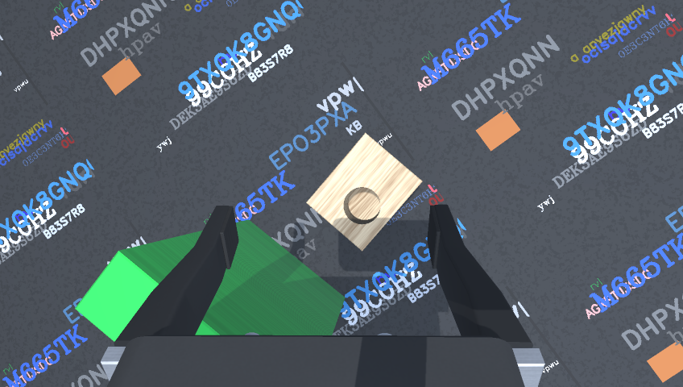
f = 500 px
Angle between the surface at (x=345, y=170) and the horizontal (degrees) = 0°
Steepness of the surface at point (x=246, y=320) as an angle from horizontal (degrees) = 90°
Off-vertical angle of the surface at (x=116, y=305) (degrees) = 90°
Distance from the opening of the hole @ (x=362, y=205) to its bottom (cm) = 4.9cm
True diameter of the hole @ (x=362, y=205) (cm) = 2.7cm
